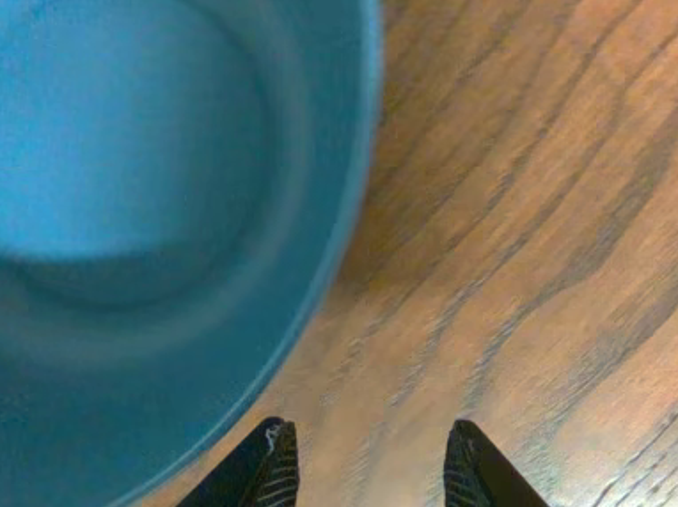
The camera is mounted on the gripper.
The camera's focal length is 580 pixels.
[request] Measure the sideways offset of the blue bowl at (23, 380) from the jaws.
[reply] 8.7 centimetres left.
